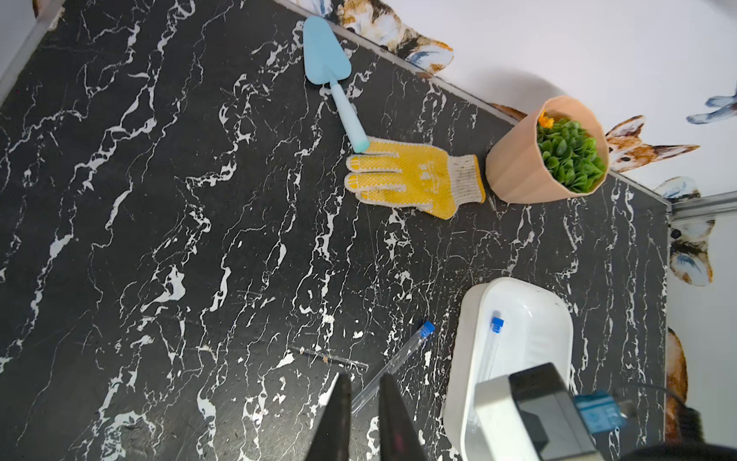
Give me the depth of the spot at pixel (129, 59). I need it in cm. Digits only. 36.1
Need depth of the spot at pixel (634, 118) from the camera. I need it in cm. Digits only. 50.5
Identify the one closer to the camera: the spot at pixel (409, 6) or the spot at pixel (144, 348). spot at pixel (144, 348)
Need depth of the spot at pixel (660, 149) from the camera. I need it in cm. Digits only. 54.9
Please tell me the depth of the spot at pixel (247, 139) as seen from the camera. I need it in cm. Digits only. 39.0
